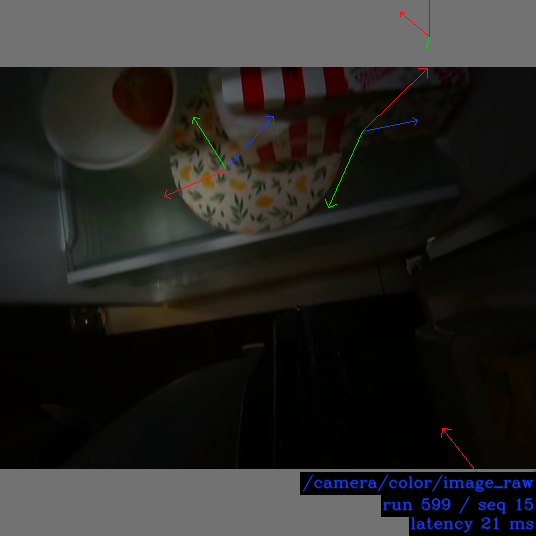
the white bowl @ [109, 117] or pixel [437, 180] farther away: white bowl @ [109, 117]
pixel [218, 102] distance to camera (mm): 238
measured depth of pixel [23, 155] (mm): 307
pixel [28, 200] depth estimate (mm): 305
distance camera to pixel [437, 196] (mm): 271
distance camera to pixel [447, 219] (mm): 320
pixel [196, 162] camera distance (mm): 316
